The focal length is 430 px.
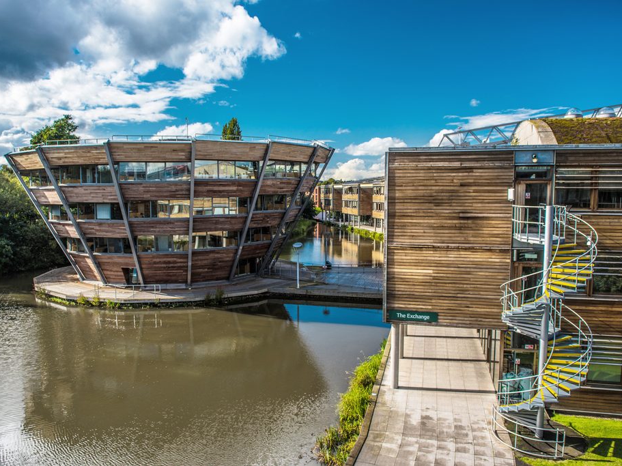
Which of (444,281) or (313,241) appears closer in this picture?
(444,281)

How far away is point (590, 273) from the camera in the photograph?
12.3 metres

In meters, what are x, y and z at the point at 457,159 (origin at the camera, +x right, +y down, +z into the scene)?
(4.49, -2.25, 13.44)

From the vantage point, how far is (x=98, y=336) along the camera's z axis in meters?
22.5

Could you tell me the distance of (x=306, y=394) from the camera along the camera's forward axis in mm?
16203

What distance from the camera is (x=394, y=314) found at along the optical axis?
1400 centimetres

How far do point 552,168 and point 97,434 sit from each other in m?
16.1

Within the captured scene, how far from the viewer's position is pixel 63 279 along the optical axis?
33340mm

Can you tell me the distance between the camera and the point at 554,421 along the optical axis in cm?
1265

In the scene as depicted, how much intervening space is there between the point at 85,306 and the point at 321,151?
18.9 metres

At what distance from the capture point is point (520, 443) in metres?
11.5

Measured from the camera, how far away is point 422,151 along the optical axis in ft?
44.9

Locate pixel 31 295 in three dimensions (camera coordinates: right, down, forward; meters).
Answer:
(-20.13, 4.47, 30.95)

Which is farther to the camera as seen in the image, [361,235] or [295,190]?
[361,235]

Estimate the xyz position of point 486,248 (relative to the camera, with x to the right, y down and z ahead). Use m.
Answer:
(5.37, 0.48, 13.41)

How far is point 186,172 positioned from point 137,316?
30.3ft

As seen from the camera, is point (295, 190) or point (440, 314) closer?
point (440, 314)

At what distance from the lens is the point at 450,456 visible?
10.8 meters

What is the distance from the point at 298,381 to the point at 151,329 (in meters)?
10.4

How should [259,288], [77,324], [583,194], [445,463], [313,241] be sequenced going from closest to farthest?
[445,463]
[583,194]
[77,324]
[259,288]
[313,241]

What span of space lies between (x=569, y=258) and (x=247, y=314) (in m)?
19.2

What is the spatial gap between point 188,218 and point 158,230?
213 cm

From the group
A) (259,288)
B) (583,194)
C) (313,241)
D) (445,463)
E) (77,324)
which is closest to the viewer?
(445,463)
